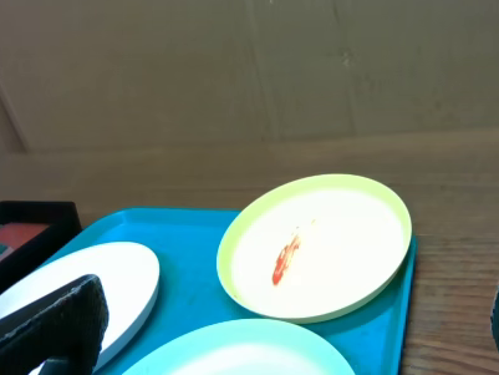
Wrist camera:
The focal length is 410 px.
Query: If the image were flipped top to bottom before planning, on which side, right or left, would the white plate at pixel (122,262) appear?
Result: Left.
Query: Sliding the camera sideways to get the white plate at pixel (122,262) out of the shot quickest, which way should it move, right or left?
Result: Right.
